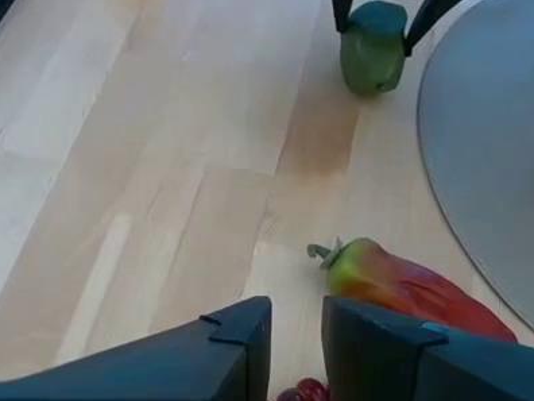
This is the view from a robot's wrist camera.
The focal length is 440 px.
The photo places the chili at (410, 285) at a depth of 9.9 inches.
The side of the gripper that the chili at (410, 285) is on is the right.
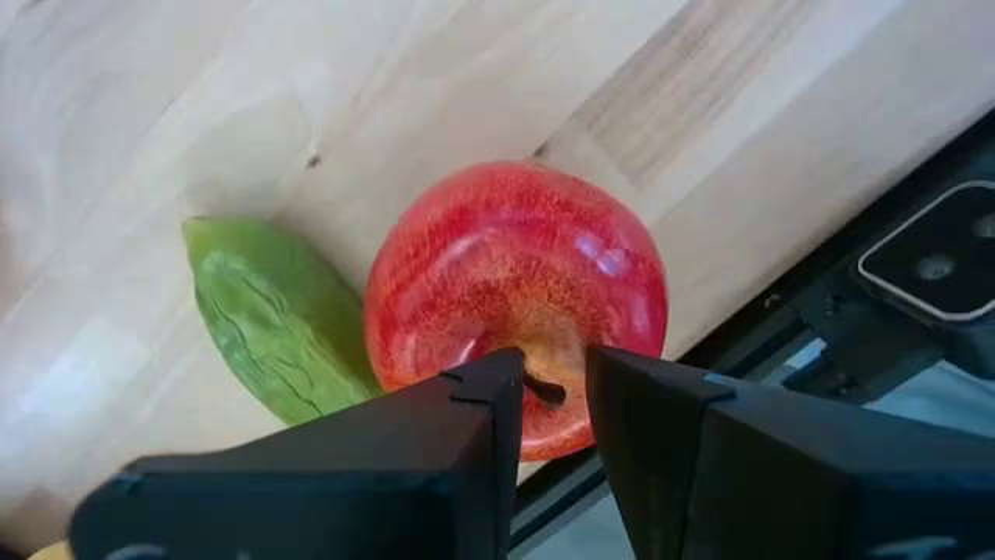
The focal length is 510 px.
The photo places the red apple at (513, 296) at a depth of 4.3 inches.
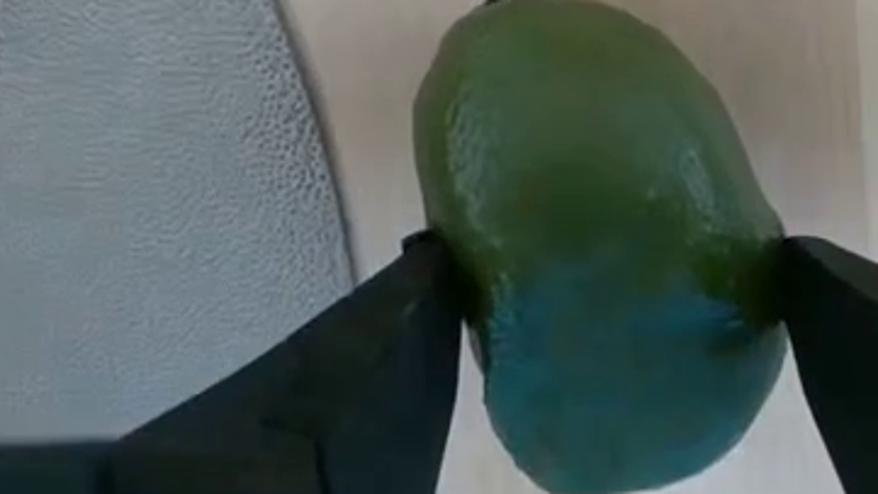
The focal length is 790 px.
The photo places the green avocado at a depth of 3.7 inches.
